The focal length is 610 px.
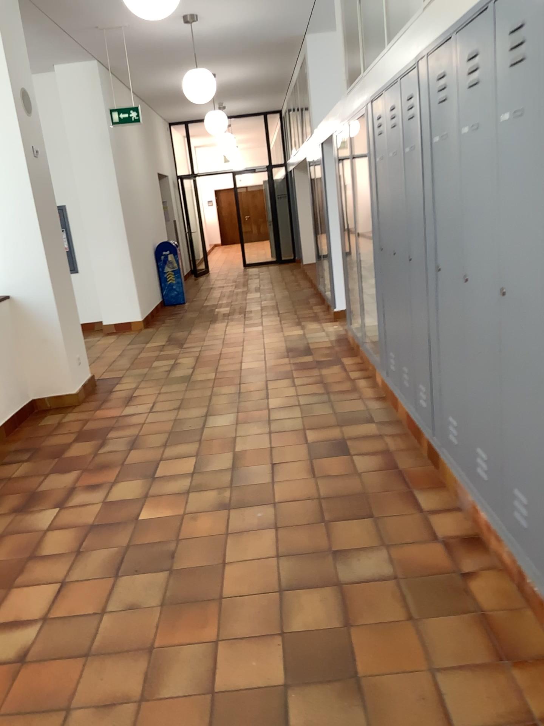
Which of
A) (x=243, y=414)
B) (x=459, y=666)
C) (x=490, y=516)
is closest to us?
(x=459, y=666)

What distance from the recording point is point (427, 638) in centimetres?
218

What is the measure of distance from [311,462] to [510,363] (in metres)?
1.73

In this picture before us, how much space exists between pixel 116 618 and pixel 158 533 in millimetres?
637

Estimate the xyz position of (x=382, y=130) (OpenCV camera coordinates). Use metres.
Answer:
(0.72, -1.45, 3.92)

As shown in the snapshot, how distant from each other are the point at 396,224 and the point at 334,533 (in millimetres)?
1946

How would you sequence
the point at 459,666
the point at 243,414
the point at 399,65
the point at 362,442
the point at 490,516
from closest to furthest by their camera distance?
the point at 459,666 → the point at 490,516 → the point at 399,65 → the point at 362,442 → the point at 243,414

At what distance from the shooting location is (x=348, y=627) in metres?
2.27

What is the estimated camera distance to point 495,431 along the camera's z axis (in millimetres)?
2475

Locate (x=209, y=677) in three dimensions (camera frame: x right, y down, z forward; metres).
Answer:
(-0.21, 1.12, 2.11)

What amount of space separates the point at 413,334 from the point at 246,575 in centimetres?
177

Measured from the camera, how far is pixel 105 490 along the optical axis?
3643 mm

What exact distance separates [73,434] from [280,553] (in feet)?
7.94

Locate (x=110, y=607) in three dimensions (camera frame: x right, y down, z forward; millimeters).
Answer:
(-675, 1061, 2551)

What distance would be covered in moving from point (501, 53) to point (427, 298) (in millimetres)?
1423

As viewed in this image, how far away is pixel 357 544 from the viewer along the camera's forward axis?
9.18ft

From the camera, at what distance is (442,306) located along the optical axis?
305cm

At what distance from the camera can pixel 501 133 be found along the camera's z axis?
211 cm

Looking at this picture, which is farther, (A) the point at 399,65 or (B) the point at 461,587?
(A) the point at 399,65

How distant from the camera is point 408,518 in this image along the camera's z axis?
2973 mm

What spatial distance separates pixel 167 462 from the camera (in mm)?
3951

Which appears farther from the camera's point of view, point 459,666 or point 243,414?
point 243,414
